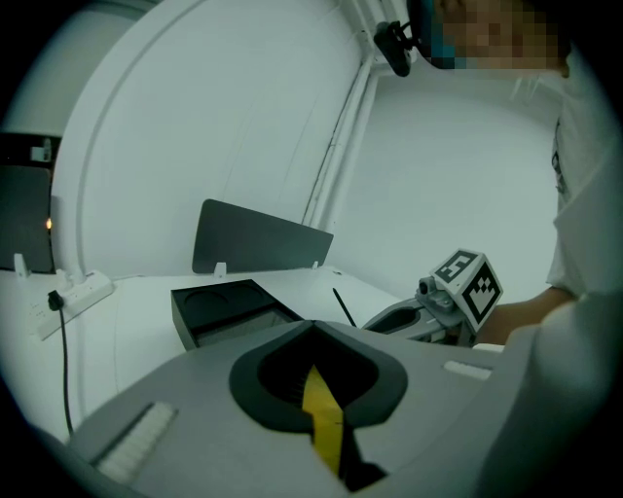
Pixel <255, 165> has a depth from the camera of 538 millimeters.
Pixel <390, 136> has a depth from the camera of 947 millimeters.
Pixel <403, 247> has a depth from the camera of 939 millimeters.
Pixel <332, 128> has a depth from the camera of 810 millimeters.
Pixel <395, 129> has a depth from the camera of 923 millimeters.
